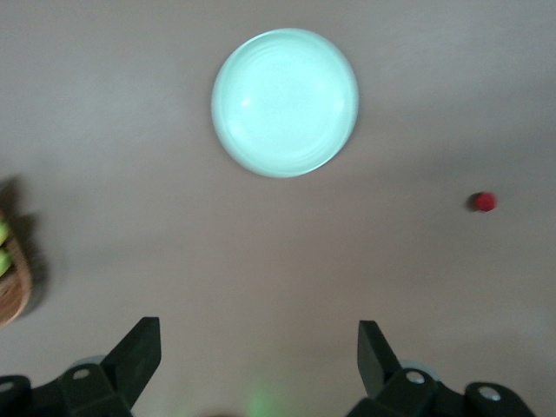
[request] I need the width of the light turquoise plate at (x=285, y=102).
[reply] ~8.1 inches
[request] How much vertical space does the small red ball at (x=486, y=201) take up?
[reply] ~0.8 inches
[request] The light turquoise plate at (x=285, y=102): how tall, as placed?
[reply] ~0.9 inches
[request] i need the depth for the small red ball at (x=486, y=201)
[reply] ~21.1 inches
